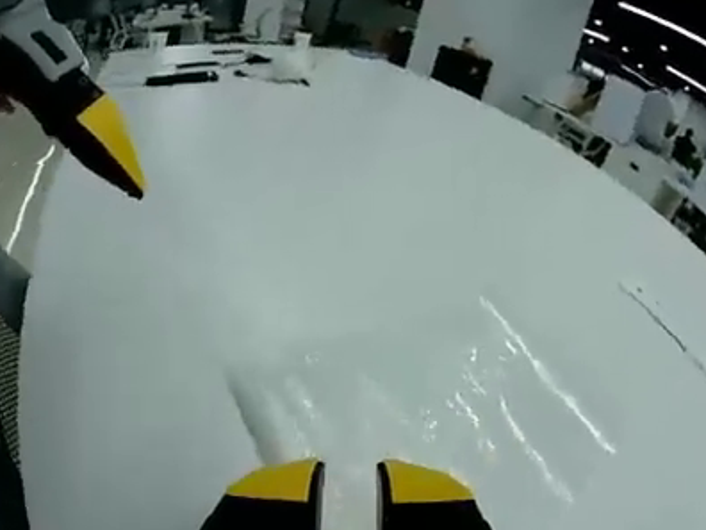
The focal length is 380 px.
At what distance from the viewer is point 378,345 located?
0.794ft

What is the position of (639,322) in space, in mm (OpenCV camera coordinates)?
(325, 62, 333)

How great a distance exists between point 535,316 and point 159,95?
2.348 ft

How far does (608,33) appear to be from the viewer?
3.60m

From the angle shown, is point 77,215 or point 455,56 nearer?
point 77,215

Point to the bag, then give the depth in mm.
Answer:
(460, 393), 223 mm

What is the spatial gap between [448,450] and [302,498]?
0.13 meters

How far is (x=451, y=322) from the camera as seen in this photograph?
0.897 ft

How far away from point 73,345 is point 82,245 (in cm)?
10.8

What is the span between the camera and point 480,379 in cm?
23.5

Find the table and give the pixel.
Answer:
(362,197)

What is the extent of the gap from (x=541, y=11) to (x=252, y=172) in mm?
2599

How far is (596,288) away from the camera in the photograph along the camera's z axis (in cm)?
36.5

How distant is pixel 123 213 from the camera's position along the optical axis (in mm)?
296

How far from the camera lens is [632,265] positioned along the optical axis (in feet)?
1.47

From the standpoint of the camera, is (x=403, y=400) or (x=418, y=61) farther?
(x=418, y=61)

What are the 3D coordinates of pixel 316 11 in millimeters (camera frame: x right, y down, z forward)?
(-533, -3850, 4753)

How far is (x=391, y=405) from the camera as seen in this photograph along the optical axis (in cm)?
20.7

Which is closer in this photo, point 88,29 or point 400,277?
point 400,277
